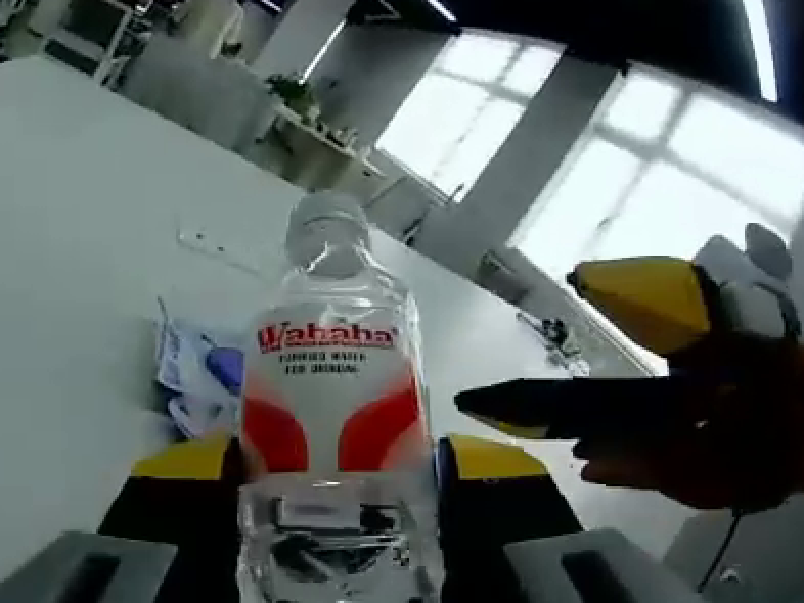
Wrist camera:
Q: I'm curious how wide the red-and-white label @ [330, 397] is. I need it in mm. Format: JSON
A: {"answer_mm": 43}
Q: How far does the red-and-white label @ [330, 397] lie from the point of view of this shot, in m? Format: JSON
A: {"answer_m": 0.095}
